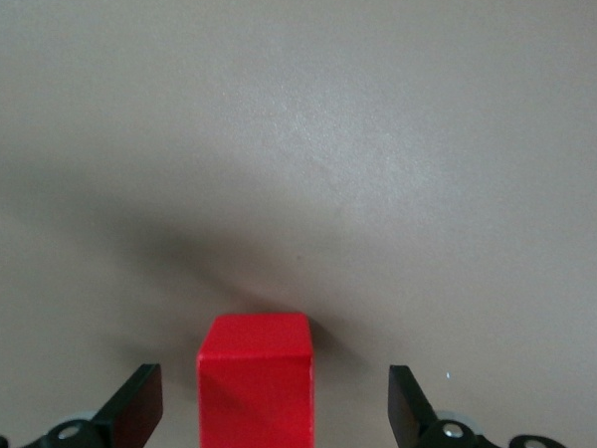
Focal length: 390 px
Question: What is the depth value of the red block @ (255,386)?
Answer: approx. 148 millimeters

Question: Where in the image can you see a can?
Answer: I don't see any can in this image.

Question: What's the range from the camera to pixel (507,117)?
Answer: approx. 193 millimeters

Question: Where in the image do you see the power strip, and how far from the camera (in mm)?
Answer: There isn't a power strip in this view.

